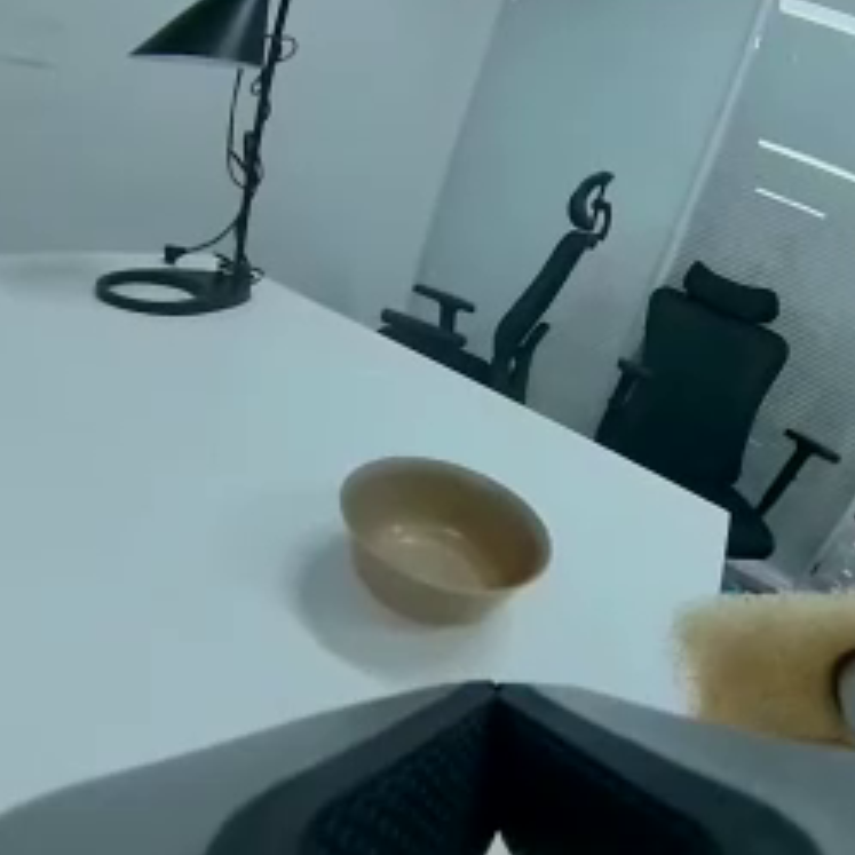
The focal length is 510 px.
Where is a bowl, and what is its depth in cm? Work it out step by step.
Position in the image: (448, 537)
Endpoints: (351, 540), (547, 540)
Size in pixels = 547 - 351 = 196 px
Physical size ~ 10.8 cm
Distance = focal length * physical size / size in pixels = 510 * 10.8 / 196 = 28.1 cm
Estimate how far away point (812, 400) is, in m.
1.752
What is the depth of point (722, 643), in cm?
14.9
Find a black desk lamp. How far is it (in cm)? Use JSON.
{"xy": [228, 15], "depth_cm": 43.9}
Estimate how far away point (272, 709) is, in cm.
18.5
